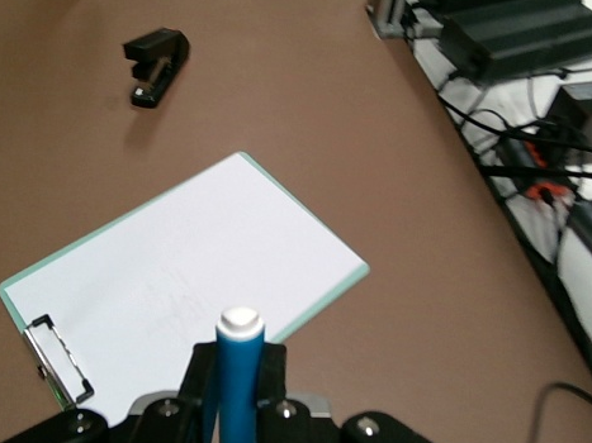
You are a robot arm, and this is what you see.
the point at (209, 423) depth estimate	14.3 centimetres.
the point at (398, 143) depth estimate	64.2 centimetres.
the point at (231, 279) depth estimate	49.9 centimetres.
the point at (203, 391) depth estimate	13.2 centimetres.
the point at (425, 142) depth estimate	64.7 centimetres.
the point at (574, 430) depth estimate	43.8 centimetres.
the point at (571, 356) observed depth	47.9 centimetres.
